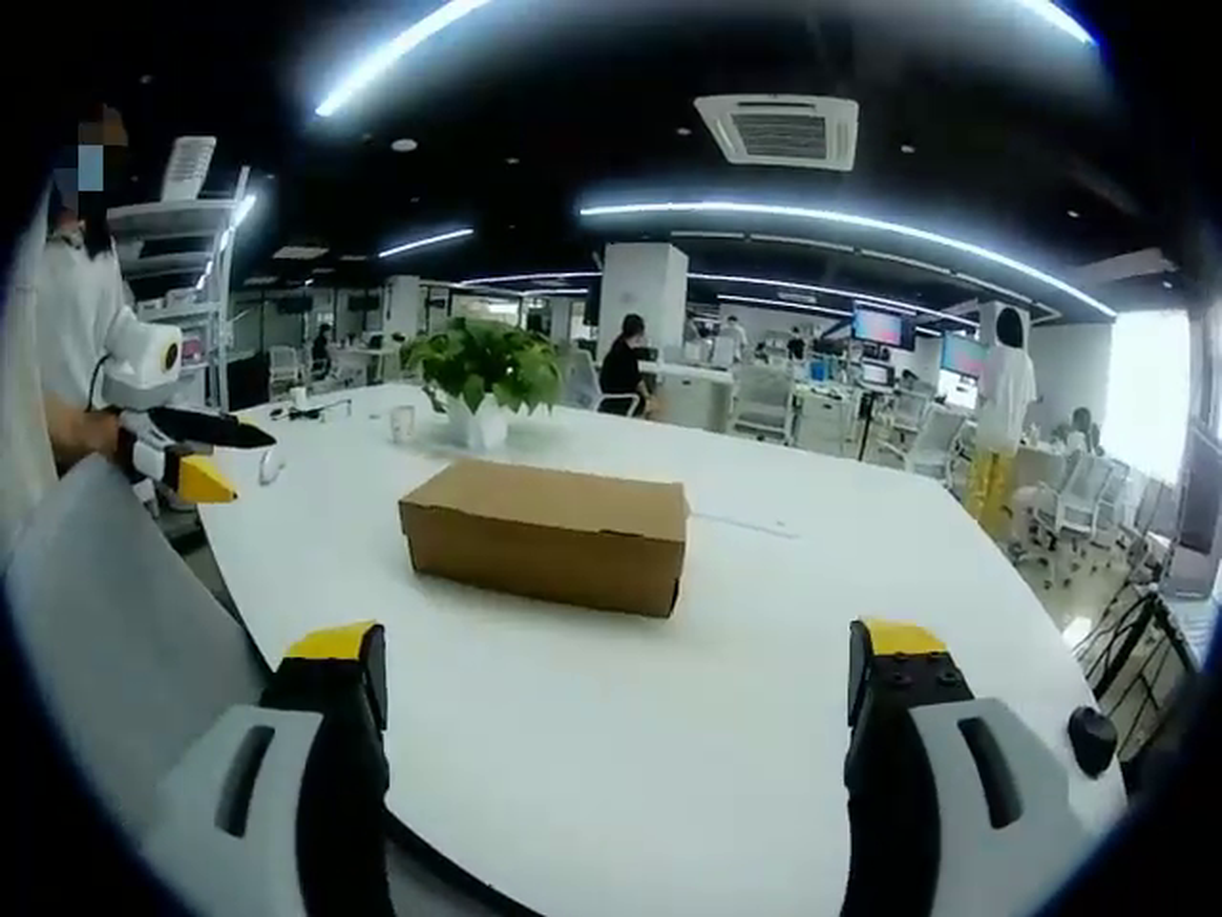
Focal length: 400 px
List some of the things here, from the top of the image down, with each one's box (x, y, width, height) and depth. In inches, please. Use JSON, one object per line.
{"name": "computer monitor", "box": [852, 306, 53, 42], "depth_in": 105.3}
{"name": "green potted plant", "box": [401, 317, 160, 134], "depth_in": 31.8}
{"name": "white office chair", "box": [267, 346, 37, 53], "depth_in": 166.4}
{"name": "computer monitor", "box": [861, 361, 33, 25], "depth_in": 111.7}
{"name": "white office chair", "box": [729, 365, 65, 80], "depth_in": 122.2}
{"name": "white office chair", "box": [890, 390, 42, 44], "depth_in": 152.2}
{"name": "white office chair", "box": [880, 405, 86, 80], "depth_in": 75.8}
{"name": "white cup", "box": [390, 405, 26, 40], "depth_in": 34.1}
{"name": "brown cardboard box", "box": [399, 460, 288, 157], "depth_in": 14.5}

